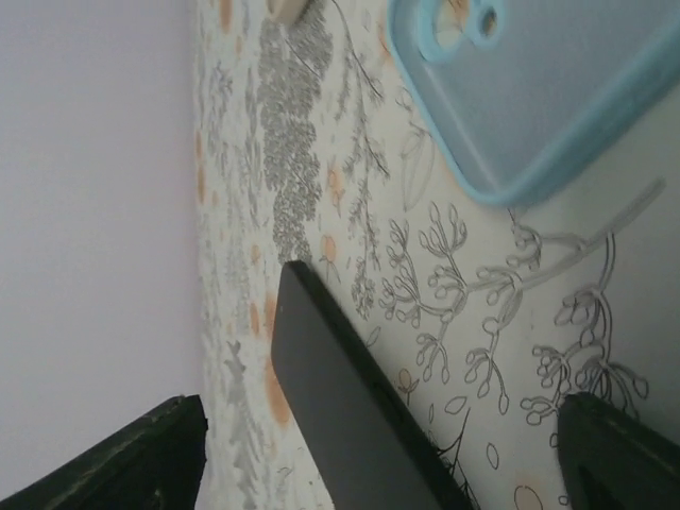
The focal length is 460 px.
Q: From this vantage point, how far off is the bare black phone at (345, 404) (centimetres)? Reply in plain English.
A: The estimated depth of the bare black phone at (345, 404) from the camera is 17.5 centimetres.
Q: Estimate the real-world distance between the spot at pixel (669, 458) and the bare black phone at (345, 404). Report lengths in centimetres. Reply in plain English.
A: A string stretched from the spot at pixel (669, 458) to the bare black phone at (345, 404) would measure 12.6 centimetres.
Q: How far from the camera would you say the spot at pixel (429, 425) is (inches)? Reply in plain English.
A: Relative to the camera, the spot at pixel (429, 425) sits at a depth of 5.6 inches.
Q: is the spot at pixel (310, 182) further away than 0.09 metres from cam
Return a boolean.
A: True
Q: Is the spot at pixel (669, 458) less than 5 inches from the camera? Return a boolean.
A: True
